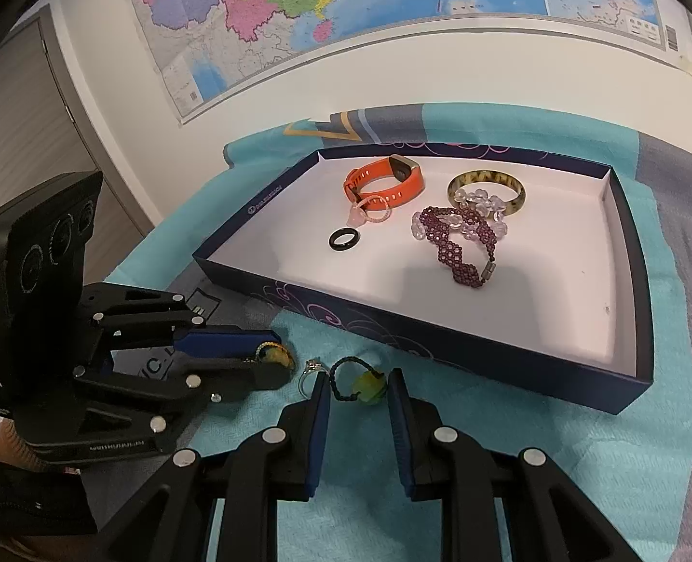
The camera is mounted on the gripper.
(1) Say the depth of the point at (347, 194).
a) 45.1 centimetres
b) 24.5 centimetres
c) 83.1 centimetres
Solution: b) 24.5 centimetres
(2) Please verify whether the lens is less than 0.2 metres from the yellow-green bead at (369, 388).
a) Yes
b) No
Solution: a) Yes
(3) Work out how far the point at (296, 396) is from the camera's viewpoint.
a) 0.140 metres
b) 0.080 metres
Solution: a) 0.140 metres
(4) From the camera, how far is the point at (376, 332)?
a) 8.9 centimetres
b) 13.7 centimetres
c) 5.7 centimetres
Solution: b) 13.7 centimetres
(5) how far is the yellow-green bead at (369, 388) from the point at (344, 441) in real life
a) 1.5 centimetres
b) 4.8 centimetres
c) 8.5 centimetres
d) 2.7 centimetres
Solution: d) 2.7 centimetres
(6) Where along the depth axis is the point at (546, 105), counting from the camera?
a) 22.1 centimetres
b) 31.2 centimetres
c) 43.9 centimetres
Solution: a) 22.1 centimetres
